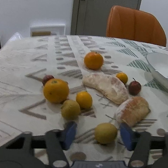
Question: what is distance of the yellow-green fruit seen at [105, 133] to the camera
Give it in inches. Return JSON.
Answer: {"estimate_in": 5.6}

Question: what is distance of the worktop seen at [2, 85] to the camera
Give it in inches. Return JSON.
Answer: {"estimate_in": 8.7}

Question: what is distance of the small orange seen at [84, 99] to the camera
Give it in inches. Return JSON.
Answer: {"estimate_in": 7.5}

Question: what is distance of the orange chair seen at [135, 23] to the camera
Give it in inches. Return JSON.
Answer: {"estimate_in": 30.5}

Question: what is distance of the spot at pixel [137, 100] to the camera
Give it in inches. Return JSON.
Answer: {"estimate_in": 7.5}

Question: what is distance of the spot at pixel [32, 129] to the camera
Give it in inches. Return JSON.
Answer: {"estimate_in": 6.1}

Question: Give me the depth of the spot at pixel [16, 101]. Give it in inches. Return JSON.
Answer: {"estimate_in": 7.6}

